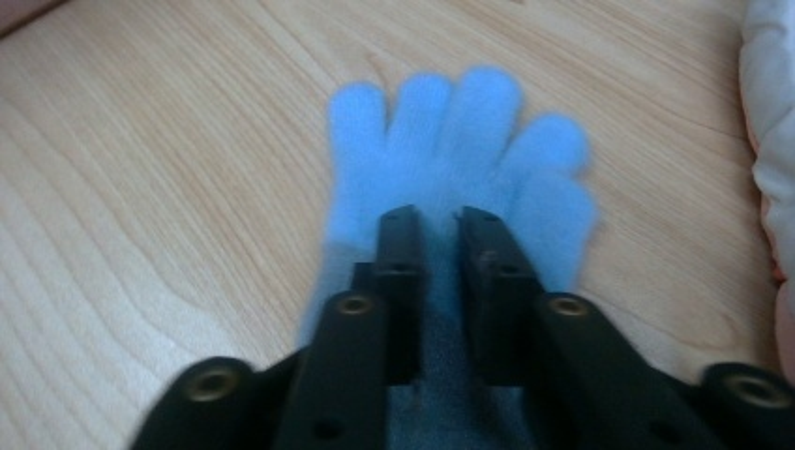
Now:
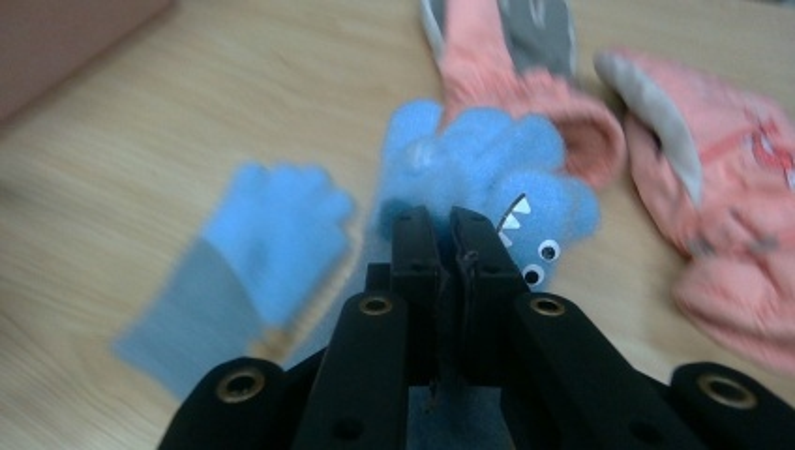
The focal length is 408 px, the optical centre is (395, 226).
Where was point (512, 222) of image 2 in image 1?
moved
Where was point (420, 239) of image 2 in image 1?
on the gripper
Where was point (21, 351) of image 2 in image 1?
out of view
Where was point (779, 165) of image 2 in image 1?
out of view
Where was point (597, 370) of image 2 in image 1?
on the gripper
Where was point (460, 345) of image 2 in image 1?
on the gripper
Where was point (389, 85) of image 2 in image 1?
[607, 214]
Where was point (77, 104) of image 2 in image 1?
out of view
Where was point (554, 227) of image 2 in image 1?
moved
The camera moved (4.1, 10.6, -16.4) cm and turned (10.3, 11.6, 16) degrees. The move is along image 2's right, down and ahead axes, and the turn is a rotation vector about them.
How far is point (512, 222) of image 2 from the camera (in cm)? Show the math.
Match in image 1: it moved, so can't triangulate
Depth ≈ 9.8 cm
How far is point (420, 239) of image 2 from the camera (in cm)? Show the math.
Match in image 1: it moves with the camera, so can't triangulate
Depth ≈ 8.7 cm
